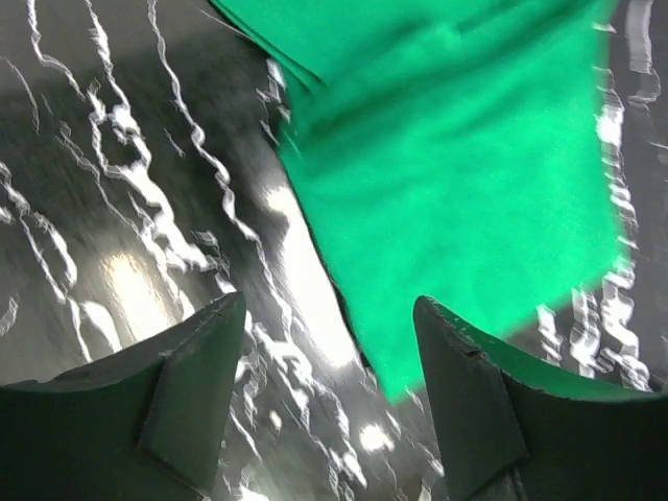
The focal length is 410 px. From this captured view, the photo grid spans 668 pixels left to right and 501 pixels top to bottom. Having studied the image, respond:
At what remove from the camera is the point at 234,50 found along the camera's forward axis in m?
0.219

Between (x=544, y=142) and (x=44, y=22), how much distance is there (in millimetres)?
310

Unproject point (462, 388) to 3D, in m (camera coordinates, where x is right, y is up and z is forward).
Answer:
(0.030, -0.031, 0.094)

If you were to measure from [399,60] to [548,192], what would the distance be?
0.157 m

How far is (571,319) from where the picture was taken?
0.350 m

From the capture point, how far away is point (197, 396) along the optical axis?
95 mm

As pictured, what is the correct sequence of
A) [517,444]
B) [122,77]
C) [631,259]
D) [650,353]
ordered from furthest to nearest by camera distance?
[650,353]
[631,259]
[122,77]
[517,444]

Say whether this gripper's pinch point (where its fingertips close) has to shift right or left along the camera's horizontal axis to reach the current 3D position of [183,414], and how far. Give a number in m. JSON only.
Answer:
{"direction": "left", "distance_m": 0.031}

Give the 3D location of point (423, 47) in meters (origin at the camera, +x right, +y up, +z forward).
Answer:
(0.053, 0.124, 0.243)

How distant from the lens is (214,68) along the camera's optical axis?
217 mm

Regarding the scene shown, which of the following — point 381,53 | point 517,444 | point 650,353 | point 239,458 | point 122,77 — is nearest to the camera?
point 517,444

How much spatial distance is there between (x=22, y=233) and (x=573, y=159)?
365 millimetres

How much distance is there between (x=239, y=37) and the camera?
0.218m

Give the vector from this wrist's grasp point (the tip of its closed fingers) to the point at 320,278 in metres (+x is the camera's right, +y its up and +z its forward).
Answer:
(-0.007, 0.004, 0.114)

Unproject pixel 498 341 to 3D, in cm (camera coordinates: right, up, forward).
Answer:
(4.1, -2.2, 10.1)

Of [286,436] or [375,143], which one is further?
[286,436]

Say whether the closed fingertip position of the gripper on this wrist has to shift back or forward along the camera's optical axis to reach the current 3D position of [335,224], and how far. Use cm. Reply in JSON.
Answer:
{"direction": "forward", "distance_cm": 10.2}

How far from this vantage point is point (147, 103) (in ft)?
0.690

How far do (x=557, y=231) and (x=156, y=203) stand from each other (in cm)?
29.3

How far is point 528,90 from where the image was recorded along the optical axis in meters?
0.279

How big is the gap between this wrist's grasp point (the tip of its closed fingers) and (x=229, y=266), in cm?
11.2

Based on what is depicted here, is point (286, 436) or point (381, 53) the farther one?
point (286, 436)

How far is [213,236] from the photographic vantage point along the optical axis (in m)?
0.235

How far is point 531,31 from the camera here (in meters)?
0.271

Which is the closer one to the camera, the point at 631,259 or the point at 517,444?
the point at 517,444

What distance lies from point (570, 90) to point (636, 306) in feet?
0.710

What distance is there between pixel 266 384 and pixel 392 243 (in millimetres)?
124
